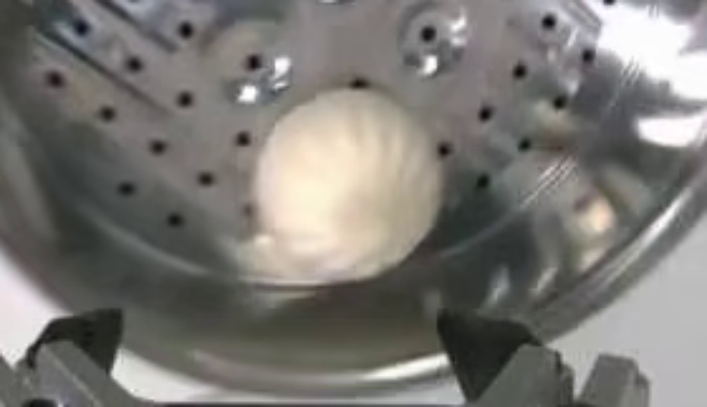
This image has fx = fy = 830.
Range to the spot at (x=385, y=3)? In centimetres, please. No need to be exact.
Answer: 33 centimetres
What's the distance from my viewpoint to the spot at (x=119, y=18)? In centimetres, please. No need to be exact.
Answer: 31 centimetres
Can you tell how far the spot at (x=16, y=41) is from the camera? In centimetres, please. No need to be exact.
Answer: 30 centimetres
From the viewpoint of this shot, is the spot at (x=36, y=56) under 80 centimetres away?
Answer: Yes
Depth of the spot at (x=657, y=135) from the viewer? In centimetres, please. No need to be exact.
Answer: 34 centimetres
